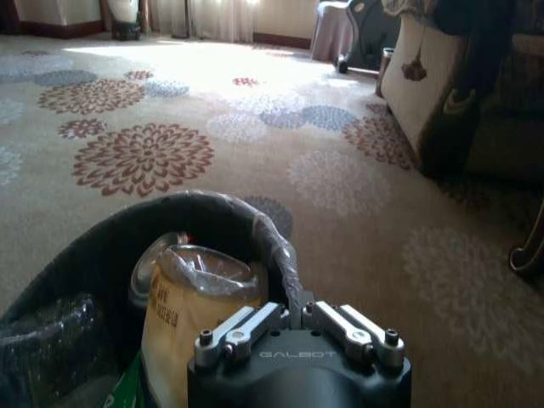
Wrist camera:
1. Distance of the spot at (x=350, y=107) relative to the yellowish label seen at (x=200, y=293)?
The 3D distance between the yellowish label seen at (x=200, y=293) and the spot at (x=350, y=107) comes to 1938 millimetres.
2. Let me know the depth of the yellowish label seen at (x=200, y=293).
The estimated depth of the yellowish label seen at (x=200, y=293) from the camera is 158 millimetres.
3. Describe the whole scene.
A gripper is over a patterned carpet in a room, next to a dark round bin holding discarded packaging and clear plastic. Upholstered furniture stands on the right, and bright light falls on the floor near pale curtains at the back.
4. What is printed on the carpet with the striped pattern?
The carpet has a flower pattern, not stripes.
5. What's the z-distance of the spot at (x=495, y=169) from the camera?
The estimated depth of the spot at (x=495, y=169) from the camera is 1224 millimetres.
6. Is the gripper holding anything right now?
No, the gripper doesn't appear to be holding anything.
